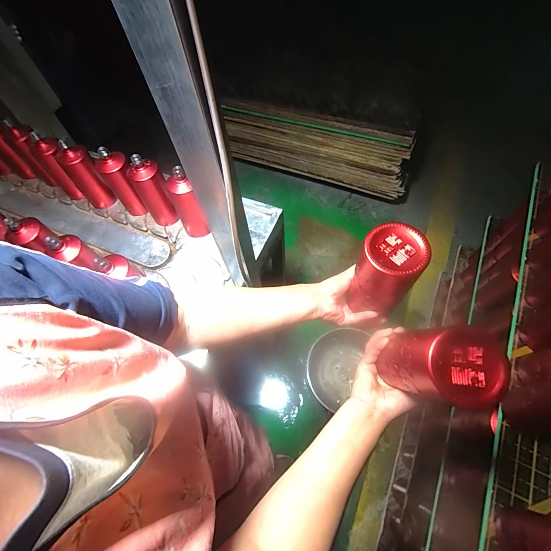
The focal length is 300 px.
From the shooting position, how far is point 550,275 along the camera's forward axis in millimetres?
609

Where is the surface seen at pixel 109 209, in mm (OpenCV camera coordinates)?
(-511, -204, 919)

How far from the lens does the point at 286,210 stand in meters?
1.744

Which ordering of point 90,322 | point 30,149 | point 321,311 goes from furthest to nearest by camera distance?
point 30,149, point 321,311, point 90,322

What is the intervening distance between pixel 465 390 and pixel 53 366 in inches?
13.92

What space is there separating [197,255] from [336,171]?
104.5 cm

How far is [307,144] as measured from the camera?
1.517m

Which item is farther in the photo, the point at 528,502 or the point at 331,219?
the point at 331,219

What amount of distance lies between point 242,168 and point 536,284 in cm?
152.2

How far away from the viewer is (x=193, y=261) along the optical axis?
827 mm

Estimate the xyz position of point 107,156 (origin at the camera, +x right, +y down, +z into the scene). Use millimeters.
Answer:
(-425, -302, 760)

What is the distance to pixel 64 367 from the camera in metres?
0.213

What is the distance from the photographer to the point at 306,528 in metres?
0.323

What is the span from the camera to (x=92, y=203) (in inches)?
36.12

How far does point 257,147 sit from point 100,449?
1640 millimetres

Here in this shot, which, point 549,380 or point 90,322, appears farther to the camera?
point 549,380

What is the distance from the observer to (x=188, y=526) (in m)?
0.241

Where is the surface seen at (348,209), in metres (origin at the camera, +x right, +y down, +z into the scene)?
(0.413, -0.376, 1.691)

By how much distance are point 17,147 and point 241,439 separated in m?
0.981

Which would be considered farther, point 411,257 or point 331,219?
point 331,219

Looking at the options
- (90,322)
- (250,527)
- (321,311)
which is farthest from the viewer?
(321,311)

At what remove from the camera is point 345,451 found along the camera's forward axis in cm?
37.4

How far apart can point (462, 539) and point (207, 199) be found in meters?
0.831
